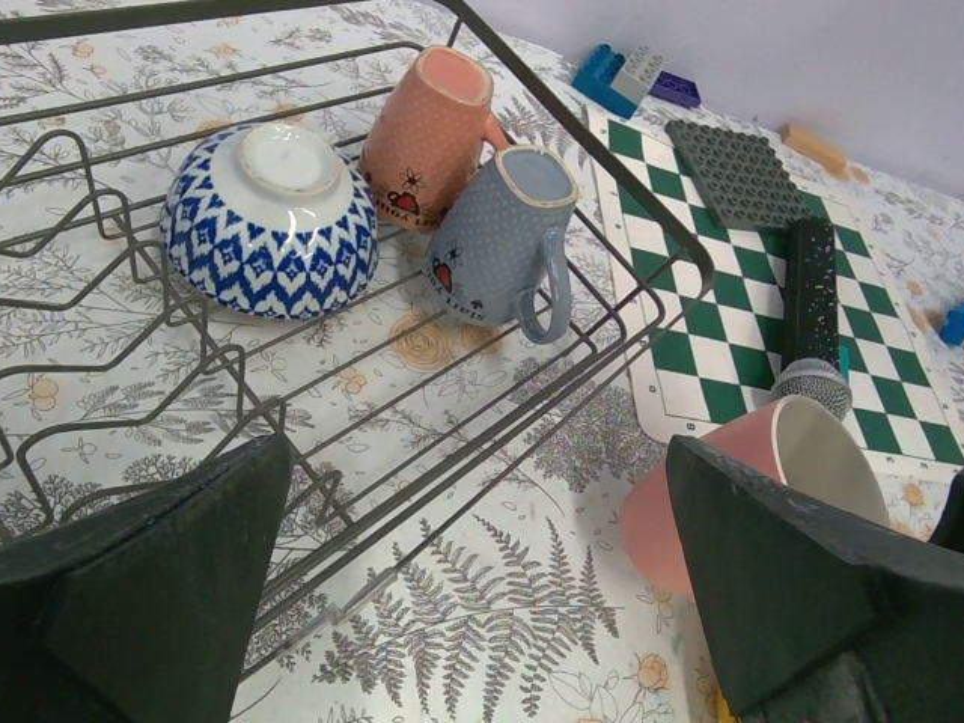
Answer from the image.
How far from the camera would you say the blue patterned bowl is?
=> approximately 30.7 centimeters
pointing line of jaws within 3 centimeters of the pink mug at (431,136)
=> no
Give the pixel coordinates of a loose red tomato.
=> I can't find the loose red tomato in this picture.
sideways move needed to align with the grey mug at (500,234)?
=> 1.0 centimeters to the right
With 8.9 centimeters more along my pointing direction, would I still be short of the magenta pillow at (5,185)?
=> I'd need a view that shows the magenta pillow, and this one doesn't.
